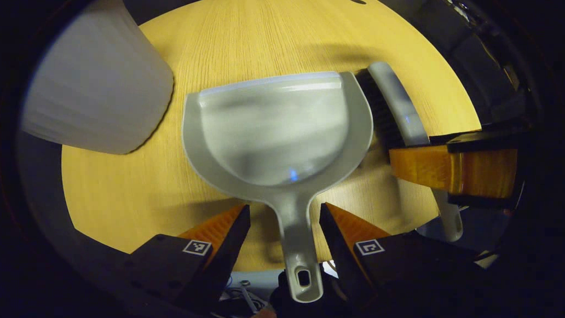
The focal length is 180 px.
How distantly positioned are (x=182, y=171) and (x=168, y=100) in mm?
102

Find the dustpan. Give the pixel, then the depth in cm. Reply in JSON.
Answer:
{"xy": [282, 128], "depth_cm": 16.7}

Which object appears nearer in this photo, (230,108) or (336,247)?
(336,247)

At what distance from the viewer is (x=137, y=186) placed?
0.177 meters

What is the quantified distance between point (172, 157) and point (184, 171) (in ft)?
0.082

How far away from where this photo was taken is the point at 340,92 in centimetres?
16.5

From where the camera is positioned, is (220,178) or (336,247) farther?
(220,178)

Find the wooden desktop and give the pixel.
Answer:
(271, 29)

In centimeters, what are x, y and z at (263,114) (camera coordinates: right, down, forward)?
(-1.9, -5.0, 16.7)

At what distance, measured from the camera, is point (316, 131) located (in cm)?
16.6

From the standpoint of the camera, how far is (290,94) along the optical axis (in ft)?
0.543

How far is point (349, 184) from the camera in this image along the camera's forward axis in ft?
0.563

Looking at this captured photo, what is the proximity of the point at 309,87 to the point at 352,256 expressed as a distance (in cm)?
16.8

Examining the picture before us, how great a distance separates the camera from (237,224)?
0.373 feet

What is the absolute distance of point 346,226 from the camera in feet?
0.333

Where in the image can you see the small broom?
(397, 105)

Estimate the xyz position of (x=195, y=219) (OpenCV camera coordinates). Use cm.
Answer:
(-9.8, 8.0, 17.1)

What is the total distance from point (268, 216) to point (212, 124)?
12.1cm

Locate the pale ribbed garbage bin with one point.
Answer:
(96, 95)

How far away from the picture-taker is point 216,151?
0.541 feet
